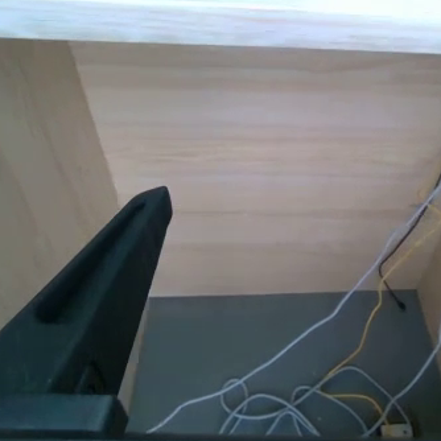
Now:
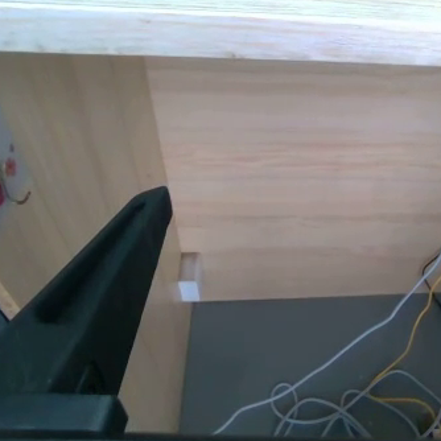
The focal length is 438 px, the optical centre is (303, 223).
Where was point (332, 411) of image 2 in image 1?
[280, 406]
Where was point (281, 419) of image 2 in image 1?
[229, 414]
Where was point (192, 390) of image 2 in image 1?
[142, 382]
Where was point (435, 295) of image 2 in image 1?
[391, 292]
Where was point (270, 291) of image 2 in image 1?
[226, 286]
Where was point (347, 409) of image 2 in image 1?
[296, 405]
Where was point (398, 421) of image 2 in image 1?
[346, 417]
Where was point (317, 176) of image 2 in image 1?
[260, 171]
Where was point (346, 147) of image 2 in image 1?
[285, 142]
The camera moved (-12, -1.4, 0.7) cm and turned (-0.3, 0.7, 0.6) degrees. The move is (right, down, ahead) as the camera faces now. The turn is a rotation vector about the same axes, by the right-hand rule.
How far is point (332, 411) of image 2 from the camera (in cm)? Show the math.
In image 1: (280, 406)
Lens distortion: small
Without the rotation = (280, 406) rotated by (0.3, -0.7, -0.6) degrees = (277, 404)
Shift in x = 277 − 332 = -55 px
Pixels from centre = 277 − 303 = -26 px
Depth = (focal length × move right − pixels from centre × move ahead) / shift = (438 × (-12) − (-26) × 0.7) / (-55) = (-5256 − (-18.2)) / (-55) = -5237.8 / (-55) = 95.2 cm
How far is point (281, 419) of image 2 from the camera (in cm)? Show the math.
In image 1: (229, 414)
Lens distortion: small
Without the rotation = (229, 414) rotated by (0.3, -0.7, -0.6) degrees = (226, 412)
Shift in x = 226 − 281 = -55 px
Pixels from centre = 226 − 303 = -77 px
Depth = (focal length × move right − pixels from centre × move ahead) / shift = (438 × (-12) − (-77) × 0.7) / (-55) = (-5256 − (-53.9)) / (-55) = -5202.1 / (-55) = 94.6 cm
